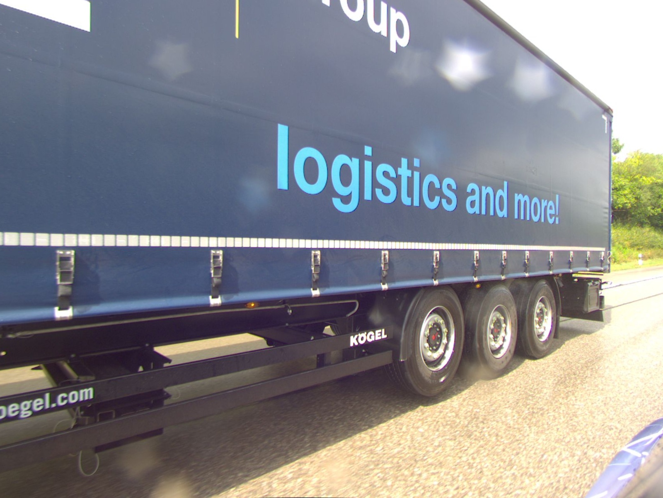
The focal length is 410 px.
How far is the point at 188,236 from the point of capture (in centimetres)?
204

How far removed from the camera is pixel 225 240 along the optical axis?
7.23 feet

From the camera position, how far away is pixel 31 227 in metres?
1.60

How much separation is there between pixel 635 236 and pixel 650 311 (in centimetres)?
4733

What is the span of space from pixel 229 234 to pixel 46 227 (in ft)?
2.80

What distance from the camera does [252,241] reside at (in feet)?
7.66

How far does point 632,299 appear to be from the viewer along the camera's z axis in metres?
12.2

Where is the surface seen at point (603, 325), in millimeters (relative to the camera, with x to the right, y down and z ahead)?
(5037, 1361, 8011)

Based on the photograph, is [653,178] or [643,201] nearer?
[643,201]

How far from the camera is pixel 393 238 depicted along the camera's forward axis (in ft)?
10.6

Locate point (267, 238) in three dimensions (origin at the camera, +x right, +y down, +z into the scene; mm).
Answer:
(-381, -61, 2396)

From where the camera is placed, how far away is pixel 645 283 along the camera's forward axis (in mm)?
17058

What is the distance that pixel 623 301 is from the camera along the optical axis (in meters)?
11.6

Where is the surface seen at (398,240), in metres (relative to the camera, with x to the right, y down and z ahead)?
(0.51, -0.07, 3.26)

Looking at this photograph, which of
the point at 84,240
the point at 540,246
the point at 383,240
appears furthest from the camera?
the point at 540,246

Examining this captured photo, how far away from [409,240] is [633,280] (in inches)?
780

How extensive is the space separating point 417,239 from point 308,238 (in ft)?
3.81

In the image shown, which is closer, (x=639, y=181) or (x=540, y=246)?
(x=540, y=246)

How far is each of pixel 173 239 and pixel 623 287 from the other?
1739cm

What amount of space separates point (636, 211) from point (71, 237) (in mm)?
81103

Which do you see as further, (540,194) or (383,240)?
(540,194)

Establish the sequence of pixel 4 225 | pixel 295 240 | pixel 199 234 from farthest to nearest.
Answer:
1. pixel 295 240
2. pixel 199 234
3. pixel 4 225

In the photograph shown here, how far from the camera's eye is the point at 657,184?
66206mm
